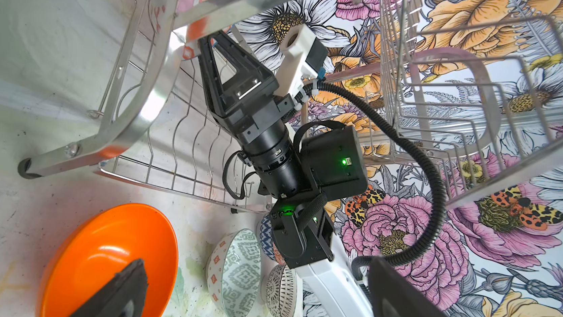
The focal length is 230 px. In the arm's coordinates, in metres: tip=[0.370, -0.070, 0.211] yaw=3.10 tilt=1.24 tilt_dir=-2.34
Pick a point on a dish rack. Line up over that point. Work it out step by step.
Dish rack: at (157, 112)
Where the gripper would land: (64, 255)
Gap right in the image: about -0.011 m (measured in the arm's xy plane; from this camera angle, the point appears right of the landing spot)
Gap up in the image: about 0.078 m
Image right, in the arm's axes = (cos(yaw), sin(yaw)) = (cos(3.10), sin(3.10)) = (-0.999, 0.042)
Image up, in the arm's axes = (-sin(yaw), cos(yaw)) = (-0.042, -0.999)
Move = gap right * image right + gap up * image up = -0.011 * (-0.999, 0.042) + 0.078 * (-0.042, -0.999) = (0.008, -0.078) m
Goal = tip + move = (0.370, -0.070) + (0.008, -0.078) = (0.378, -0.148) m
Distance to move = sqrt(0.008^2 + (-0.078)^2) = 0.078 m
Lined up already (within 0.02 m)? 0.078 >= 0.02, so no
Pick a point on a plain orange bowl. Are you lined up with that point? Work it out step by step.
Plain orange bowl: at (131, 233)
Where the gripper would land: (64, 255)
Gap right in the image: about 0.063 m
Gap up in the image: about 0.012 m
Image right, in the arm's axes = (cos(yaw), sin(yaw)) = (cos(3.10), sin(3.10)) = (-0.999, 0.042)
Image up, in the arm's axes = (-sin(yaw), cos(yaw)) = (-0.042, -0.999)
Move = gap right * image right + gap up * image up = 0.063 * (-0.999, 0.042) + 0.012 * (-0.042, -0.999) = (-0.063, -0.009) m
Goal = tip + move = (0.370, -0.070) + (-0.063, -0.009) = (0.307, -0.079) m
Distance to move = sqrt((-0.063)^2 + (-0.009)^2) = 0.064 m
Lined up (within 0.02 m)? 0.064 >= 0.02, so no
